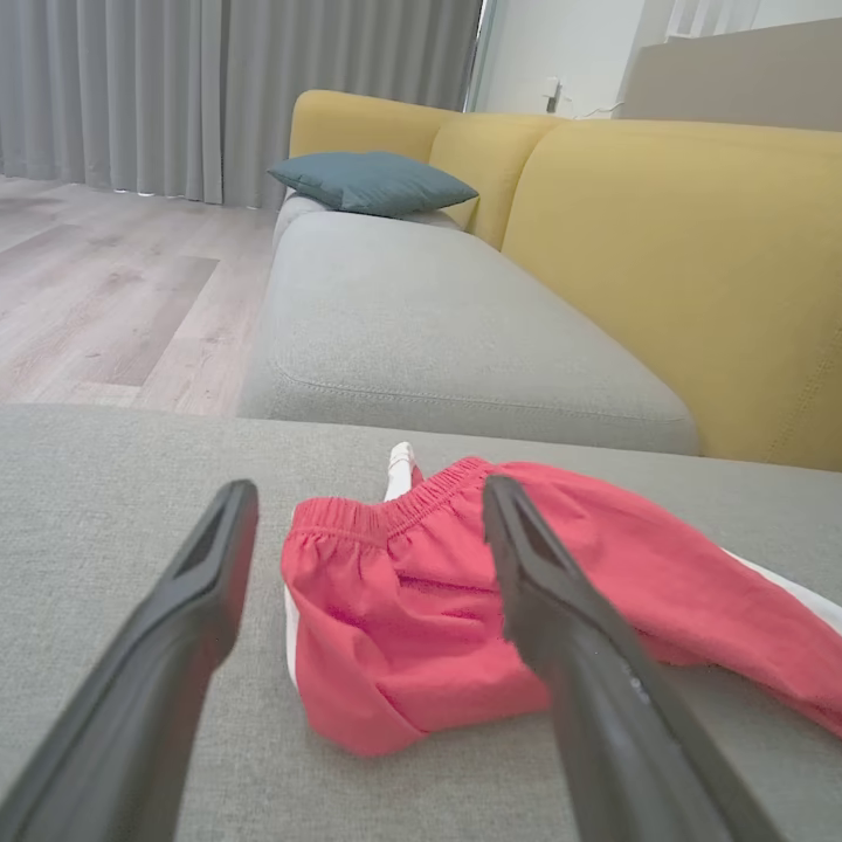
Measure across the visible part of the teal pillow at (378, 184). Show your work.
Real size ≈ 54.5 cm
Endpoints: (284, 184), (464, 184)
Size in pixels = 464 - 284 = 180 px
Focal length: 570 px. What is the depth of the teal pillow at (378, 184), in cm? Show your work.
Distance from the camera = focal length × real size / size in pixels = 570 × 54.5 / 180 = 172.6 cm
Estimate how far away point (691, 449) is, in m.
0.717
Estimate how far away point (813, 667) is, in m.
0.243
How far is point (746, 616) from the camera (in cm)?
25.6
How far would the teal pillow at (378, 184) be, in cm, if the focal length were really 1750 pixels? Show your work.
Distance from the camera = focal length × real size / size in pixels = 1750 × 54.5 / 180 = 529.9 cm
